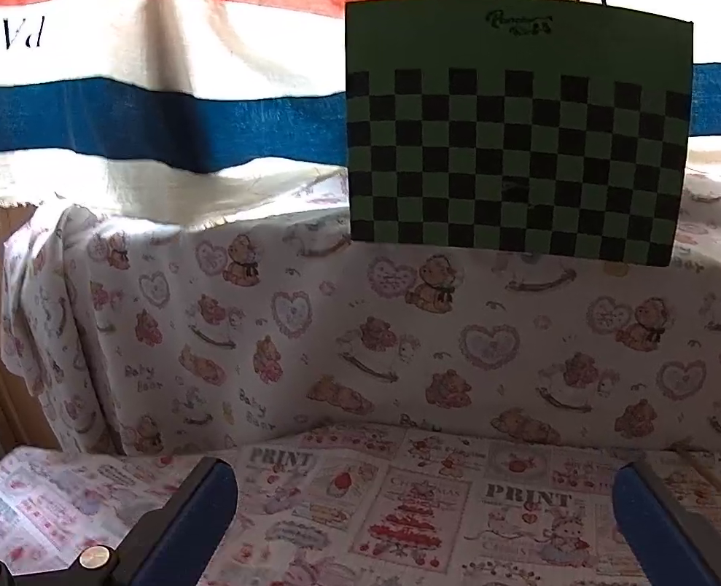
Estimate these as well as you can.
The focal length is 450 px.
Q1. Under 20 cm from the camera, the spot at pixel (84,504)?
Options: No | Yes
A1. No

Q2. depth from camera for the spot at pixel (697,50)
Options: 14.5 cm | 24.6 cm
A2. 24.6 cm

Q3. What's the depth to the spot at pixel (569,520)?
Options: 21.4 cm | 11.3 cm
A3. 21.4 cm

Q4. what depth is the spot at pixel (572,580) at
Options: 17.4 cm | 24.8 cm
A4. 17.4 cm

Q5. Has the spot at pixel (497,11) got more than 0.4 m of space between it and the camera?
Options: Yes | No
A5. No

